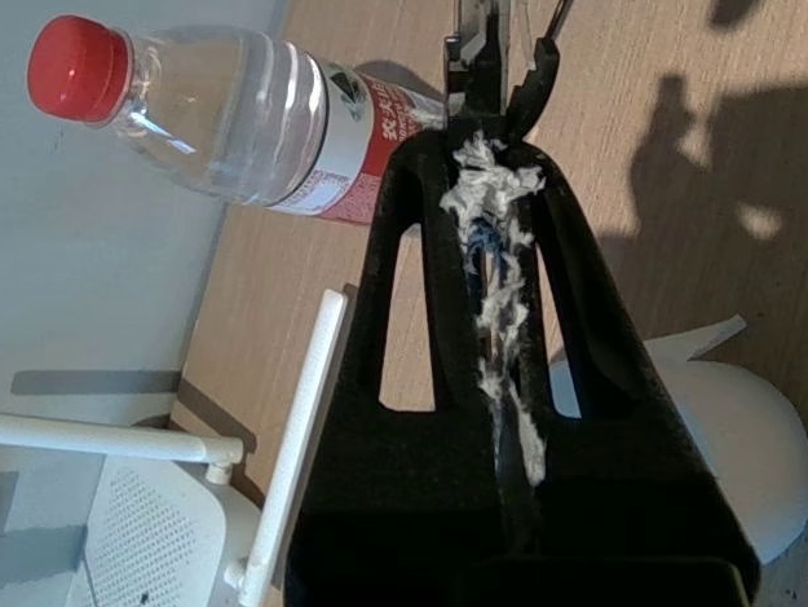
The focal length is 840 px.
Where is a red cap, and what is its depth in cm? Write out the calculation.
Position in the image: (78, 57)
Opposite edges: (31, 54), (127, 86)
Size in the image = √((127 − 31)² + (86 − 54)²) = 101 px
Physical size ≈ 3.2 cm
Depth = focal length × physical size / size in the image = 840 × 3.2 / 101 = 26.6 cm
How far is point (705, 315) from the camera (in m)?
0.329
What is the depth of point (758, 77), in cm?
33.1
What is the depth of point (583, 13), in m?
0.389
